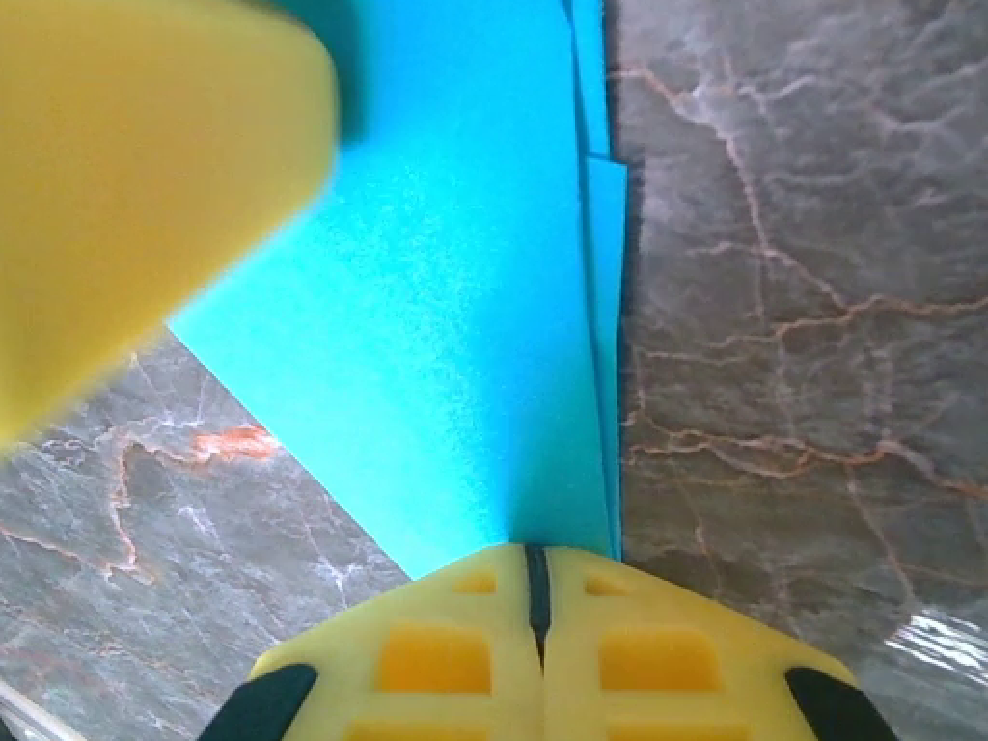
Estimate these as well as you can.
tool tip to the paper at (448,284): 0.042m
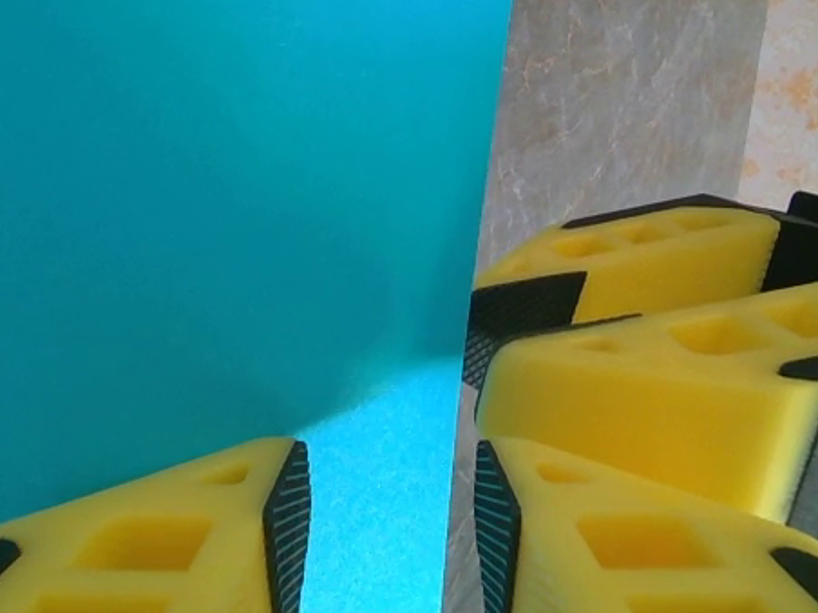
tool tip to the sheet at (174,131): 0.052m
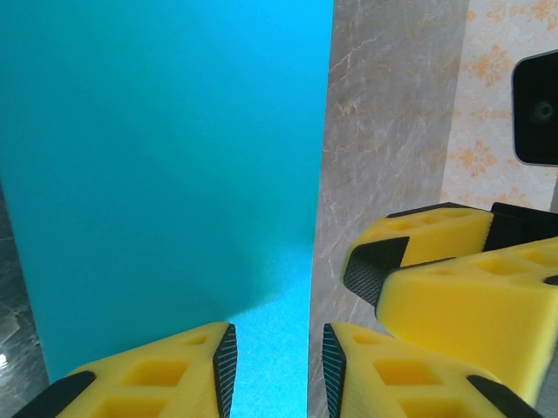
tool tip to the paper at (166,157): 0.056m
